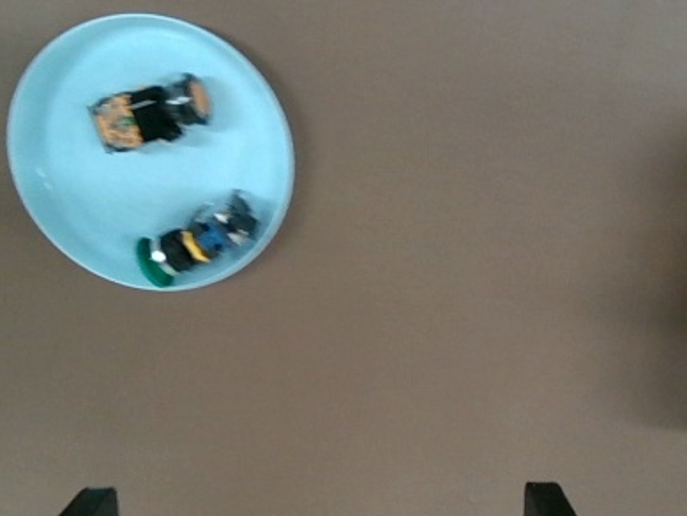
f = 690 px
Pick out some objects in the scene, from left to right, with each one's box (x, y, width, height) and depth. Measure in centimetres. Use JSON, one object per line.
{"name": "light blue plate", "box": [7, 14, 286, 276], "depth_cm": 47.5}
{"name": "small toy figure", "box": [90, 74, 122, 78], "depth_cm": 42.9}
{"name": "small toy figure", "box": [136, 191, 122, 97], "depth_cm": 44.6}

